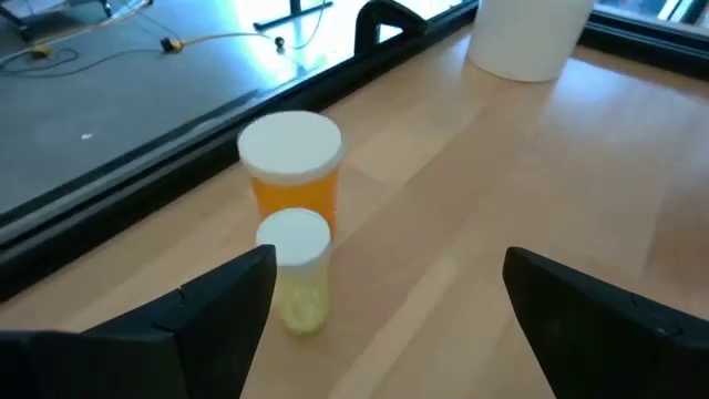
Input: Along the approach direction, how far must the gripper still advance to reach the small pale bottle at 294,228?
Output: 2.3 centimeters or so.
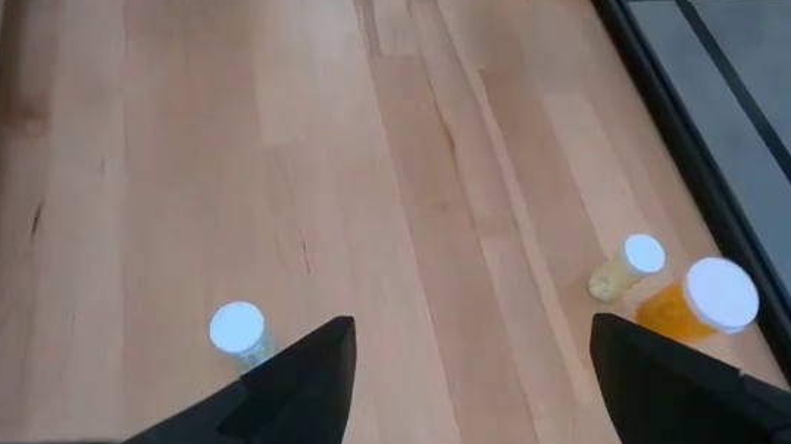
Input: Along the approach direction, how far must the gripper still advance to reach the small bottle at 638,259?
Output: 17.8 centimeters or so.
